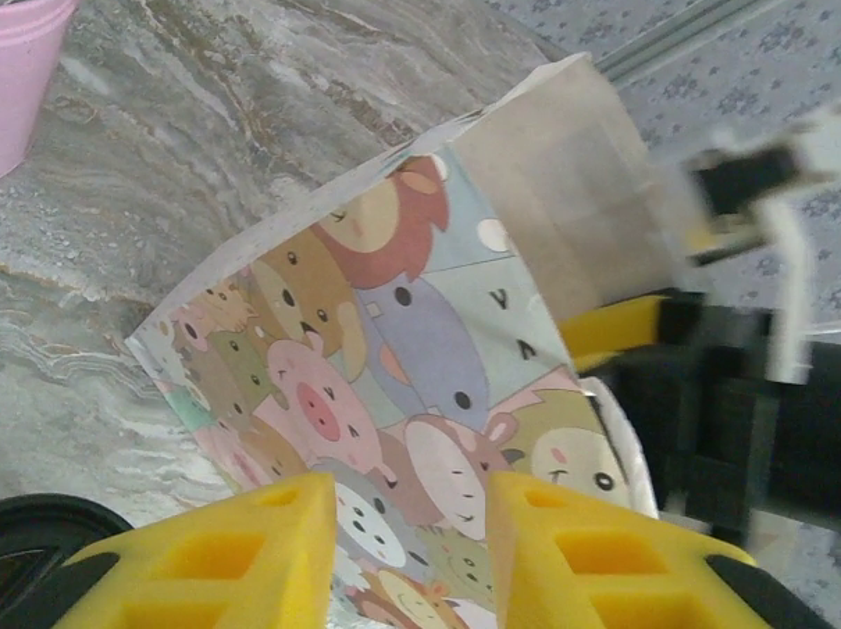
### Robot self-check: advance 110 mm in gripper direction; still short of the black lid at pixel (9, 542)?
No.

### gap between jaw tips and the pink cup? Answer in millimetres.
216 mm away.

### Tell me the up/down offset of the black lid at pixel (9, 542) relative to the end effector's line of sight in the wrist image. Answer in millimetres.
Offset is 78 mm down.

